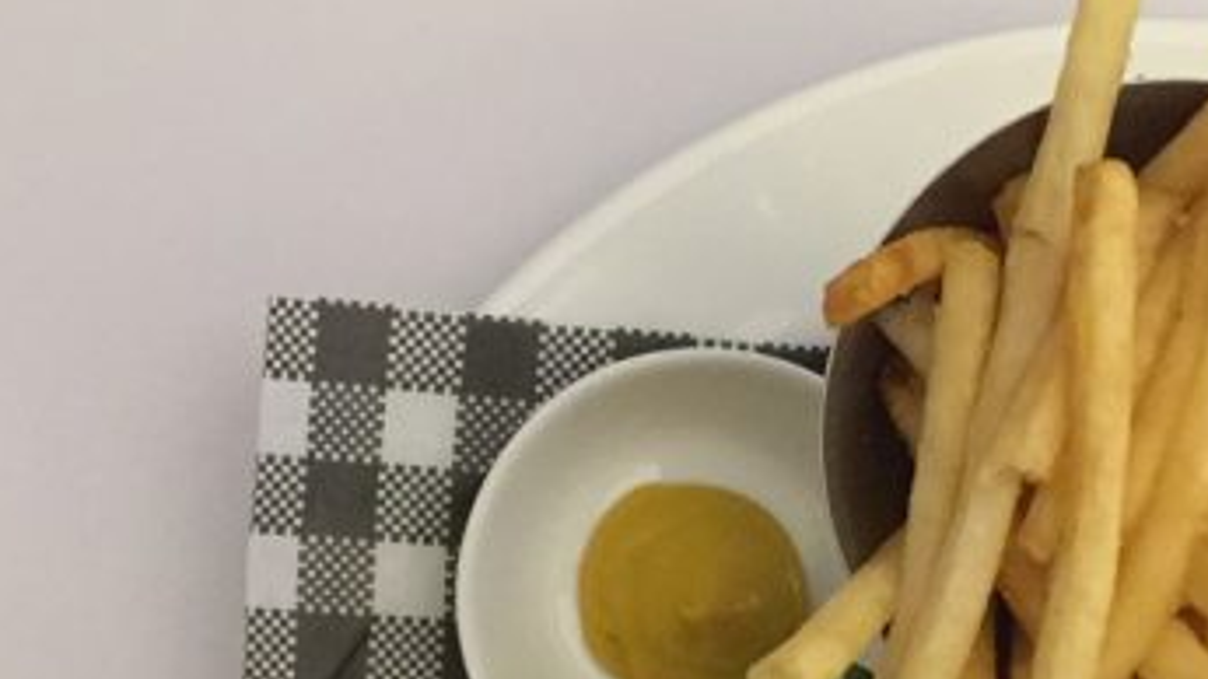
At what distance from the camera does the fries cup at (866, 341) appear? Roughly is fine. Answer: 0.43 m
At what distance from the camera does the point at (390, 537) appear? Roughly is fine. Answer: 0.49 m
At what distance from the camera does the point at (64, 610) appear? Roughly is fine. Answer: 0.51 m
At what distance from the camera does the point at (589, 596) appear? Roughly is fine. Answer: 0.48 m
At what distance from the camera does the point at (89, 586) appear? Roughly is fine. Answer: 0.51 m
